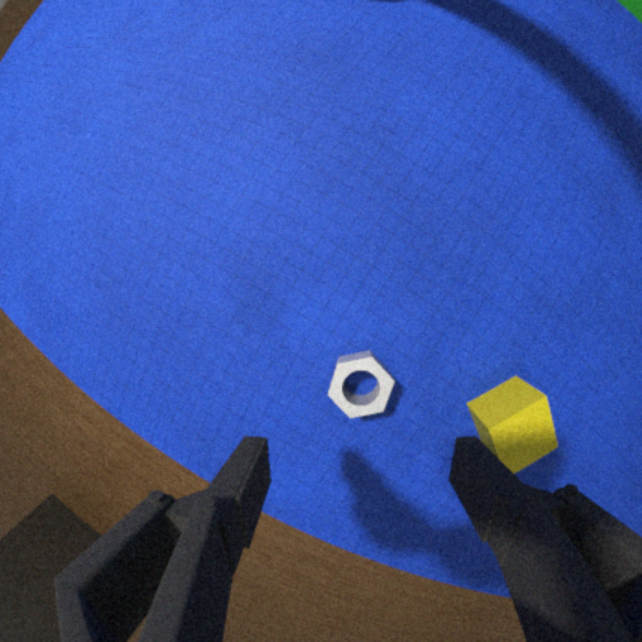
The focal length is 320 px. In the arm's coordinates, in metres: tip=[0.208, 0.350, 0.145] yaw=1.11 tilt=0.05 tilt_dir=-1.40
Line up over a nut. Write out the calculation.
Nut: at (362, 401)
Spot straight below the gripper: (359, 395)
Error right in the image ≈ 0.001 m
Error up in the image ≈ 0.000 m
Image right, in the arm's axes = (cos(yaw), sin(yaw)) = (cos(1.11), sin(1.11)) = (0.445, 0.896)
Image up, in the arm's axes = (-sin(yaw), cos(yaw)) = (-0.896, 0.445)
Move = error right × image right + error up × image up = 0.001 × (0.445, 0.896) + 0.000 × (-0.896, 0.445) = (0.000, 0.001) m
New position = tip + move = (0.208, 0.350) + (0.000, 0.001) = (0.208, 0.351) m
Length of the move = √(0.000² + 0.001²) = 0.001 m
Lined up to begin with (within 0.02 m)? 0.001 < 0.02, so yes
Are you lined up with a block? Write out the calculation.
Block: at (515, 423)
Spot straight below the gripper: (359, 395)
Error right in the image ≈ 0.084 m
Error up in the image ≈ -0.003 m
Image right, in the arm's axes = (cos(yaw), sin(yaw)) = (cos(1.11), sin(1.11)) = (0.445, 0.896)
Image up, in the arm's axes = (-sin(yaw), cos(yaw)) = (-0.896, 0.445)
Move = error right × image right + error up × image up = 0.084 × (0.445, 0.896) + (-0.003) × (-0.896, 0.445) = (0.040, 0.074) m
New position = tip + move = (0.208, 0.350) + (0.040, 0.074) = (0.248, 0.424) m
Length of the move = √(0.040² + 0.074²) = 0.084 m
Lined up (within 0.02 m)? 0.084 ≥ 0.02, so no
